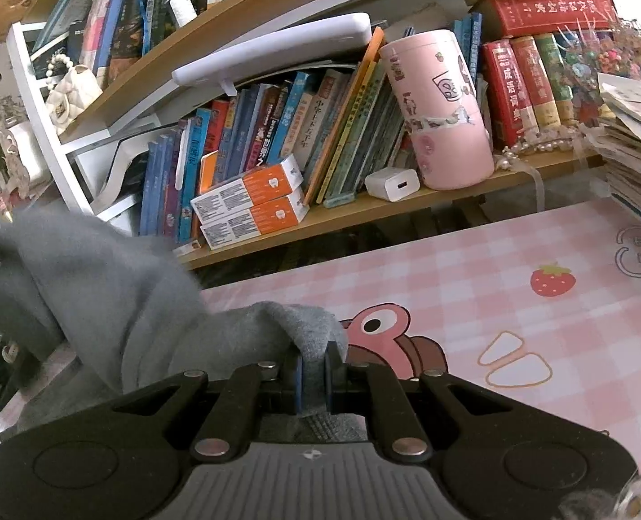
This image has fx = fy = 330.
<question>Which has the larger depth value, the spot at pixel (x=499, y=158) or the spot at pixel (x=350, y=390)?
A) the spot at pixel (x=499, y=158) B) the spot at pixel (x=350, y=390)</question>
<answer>A)</answer>
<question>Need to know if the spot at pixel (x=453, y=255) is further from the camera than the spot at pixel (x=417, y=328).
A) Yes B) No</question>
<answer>A)</answer>
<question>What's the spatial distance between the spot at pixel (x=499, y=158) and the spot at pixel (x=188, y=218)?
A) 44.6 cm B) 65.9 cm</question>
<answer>A)</answer>
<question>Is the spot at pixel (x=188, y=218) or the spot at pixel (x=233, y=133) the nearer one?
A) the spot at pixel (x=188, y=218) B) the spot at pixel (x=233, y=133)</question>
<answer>B)</answer>
